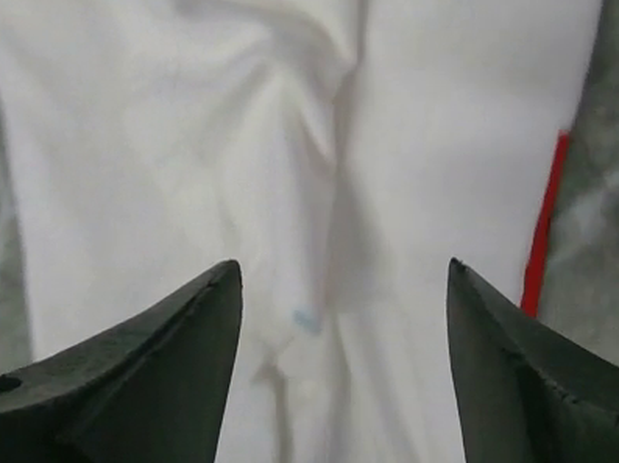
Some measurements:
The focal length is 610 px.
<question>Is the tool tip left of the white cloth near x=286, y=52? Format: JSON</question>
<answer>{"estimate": false}</answer>
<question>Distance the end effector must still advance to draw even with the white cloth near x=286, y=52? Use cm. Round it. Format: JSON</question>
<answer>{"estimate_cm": 11}</answer>
